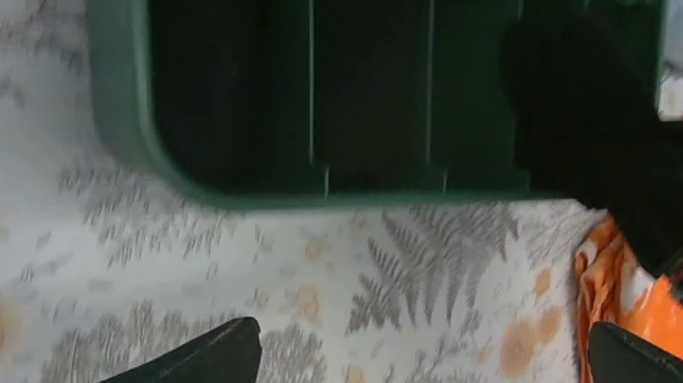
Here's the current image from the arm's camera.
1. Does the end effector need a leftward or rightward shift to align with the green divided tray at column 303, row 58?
Left.
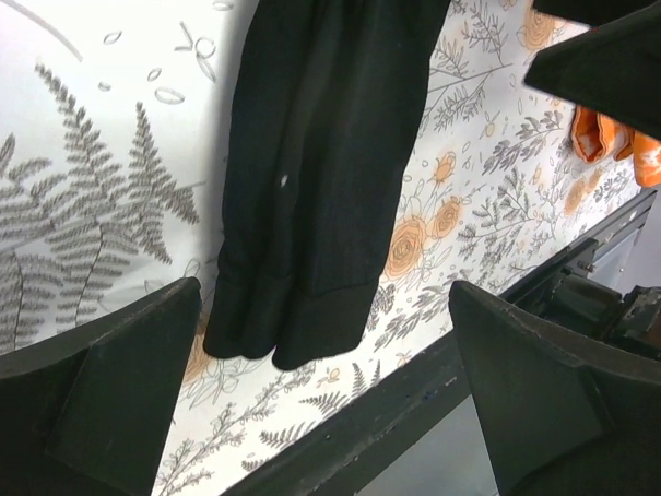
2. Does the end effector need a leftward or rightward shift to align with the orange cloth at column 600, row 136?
Right.
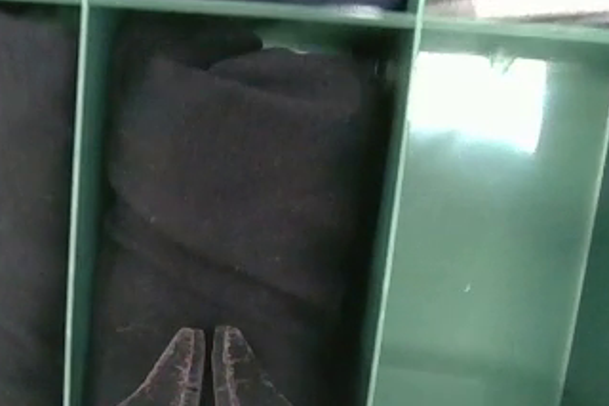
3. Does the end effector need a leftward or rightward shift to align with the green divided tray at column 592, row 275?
Right.
